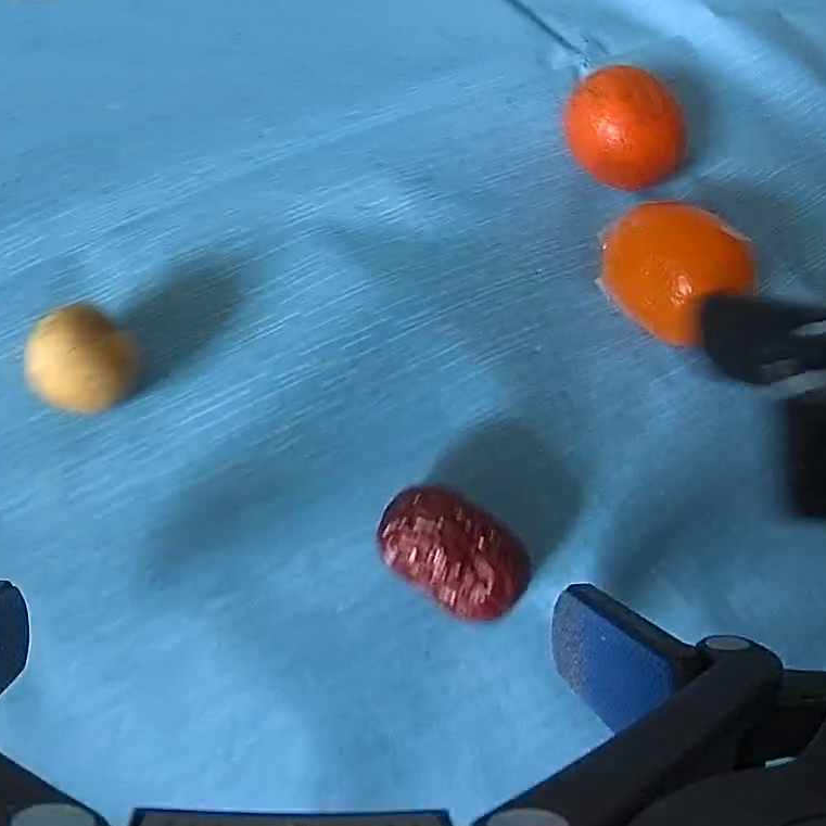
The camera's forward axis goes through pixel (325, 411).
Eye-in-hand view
**Find the dark red date in the camera frame (x right, y down, z forward) and report its coordinates in inches.**
(1.2, 1.2, 5.9)

